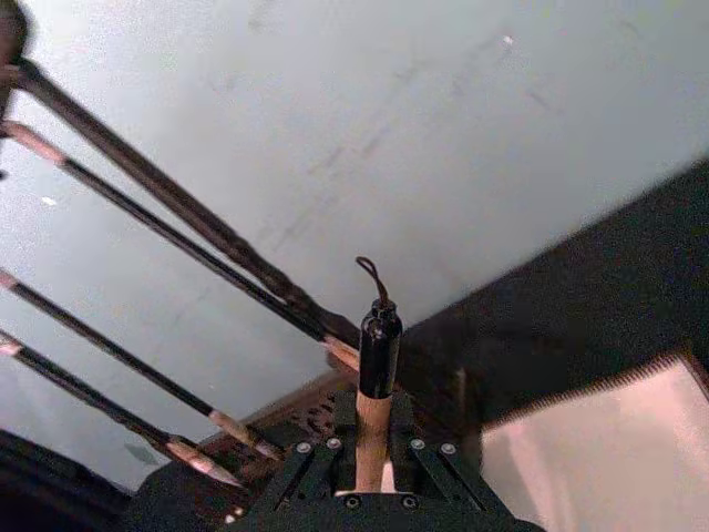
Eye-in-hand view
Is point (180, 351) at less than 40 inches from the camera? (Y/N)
Y
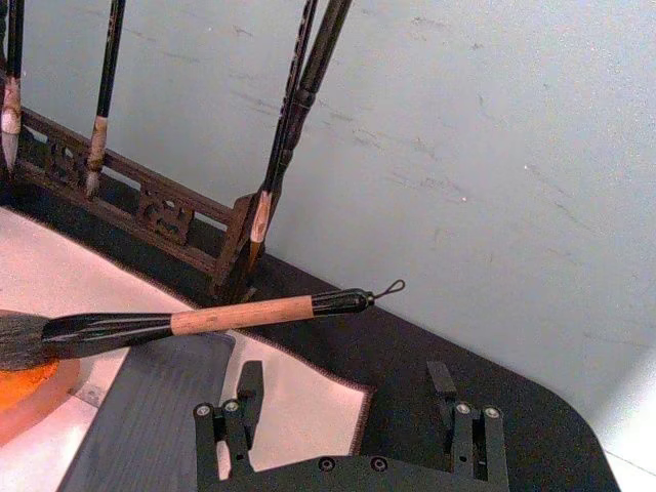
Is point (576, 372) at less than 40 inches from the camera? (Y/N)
Y
